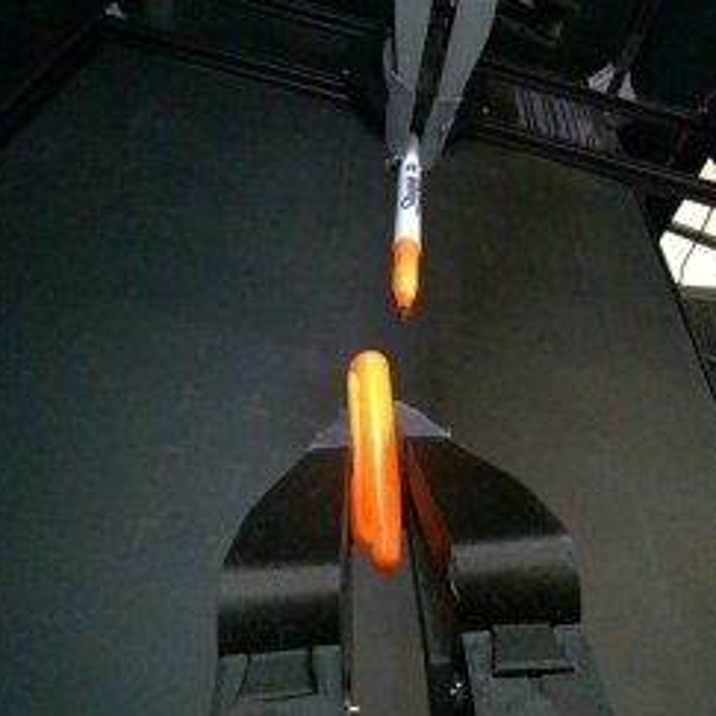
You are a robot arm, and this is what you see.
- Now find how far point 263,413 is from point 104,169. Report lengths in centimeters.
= 28.1
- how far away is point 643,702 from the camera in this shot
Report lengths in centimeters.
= 29.2
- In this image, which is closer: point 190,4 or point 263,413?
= point 263,413
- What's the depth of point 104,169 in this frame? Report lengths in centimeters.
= 46.7
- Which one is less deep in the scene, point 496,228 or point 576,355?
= point 576,355
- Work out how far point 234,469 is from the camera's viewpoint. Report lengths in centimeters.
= 32.7
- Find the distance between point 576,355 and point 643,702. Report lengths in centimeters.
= 22.6
